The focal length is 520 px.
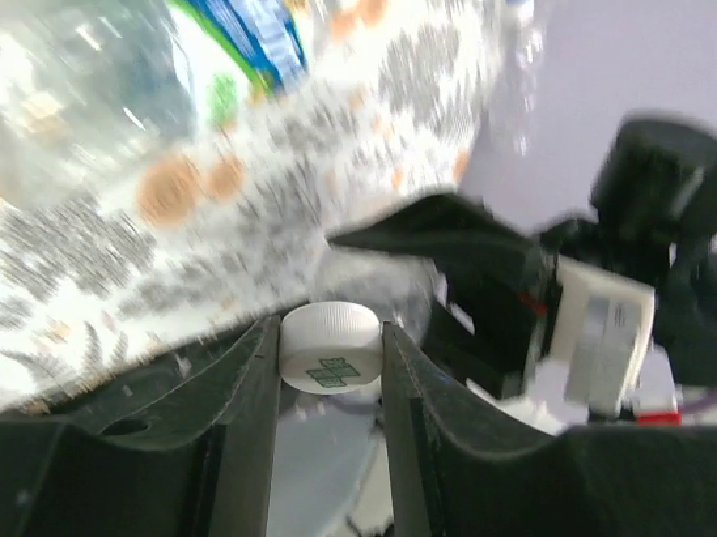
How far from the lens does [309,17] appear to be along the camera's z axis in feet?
0.729

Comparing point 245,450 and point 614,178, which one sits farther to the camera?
point 614,178

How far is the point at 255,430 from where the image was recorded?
101 mm

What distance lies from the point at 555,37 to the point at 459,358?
20.52 inches

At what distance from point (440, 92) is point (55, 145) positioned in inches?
15.67

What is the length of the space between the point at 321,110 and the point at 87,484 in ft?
1.149

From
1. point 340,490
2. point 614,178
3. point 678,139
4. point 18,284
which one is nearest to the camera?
point 18,284

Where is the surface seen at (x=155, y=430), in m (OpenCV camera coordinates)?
(-0.029, 0.023, 0.071)

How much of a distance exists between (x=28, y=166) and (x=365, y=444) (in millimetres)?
746

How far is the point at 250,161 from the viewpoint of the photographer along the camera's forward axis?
32.4 centimetres

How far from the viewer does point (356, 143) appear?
0.425 metres

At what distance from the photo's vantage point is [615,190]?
29.9 centimetres

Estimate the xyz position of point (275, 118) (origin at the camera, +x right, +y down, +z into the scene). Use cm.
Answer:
(-5.3, -9.6, 32.7)

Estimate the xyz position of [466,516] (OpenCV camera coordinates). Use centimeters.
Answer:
(1.2, 2.7, 5.6)

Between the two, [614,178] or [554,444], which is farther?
[614,178]

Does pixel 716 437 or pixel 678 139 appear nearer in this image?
pixel 716 437

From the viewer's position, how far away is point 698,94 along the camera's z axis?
1.957ft

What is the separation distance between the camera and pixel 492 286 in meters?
0.299

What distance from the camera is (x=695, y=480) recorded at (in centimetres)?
3.2

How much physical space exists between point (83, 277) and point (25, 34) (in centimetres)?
11.5

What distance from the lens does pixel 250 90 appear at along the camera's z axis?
0.211 metres

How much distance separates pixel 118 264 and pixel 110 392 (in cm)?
9.4

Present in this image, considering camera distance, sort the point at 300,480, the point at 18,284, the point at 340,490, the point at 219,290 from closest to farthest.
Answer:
the point at 18,284, the point at 219,290, the point at 300,480, the point at 340,490
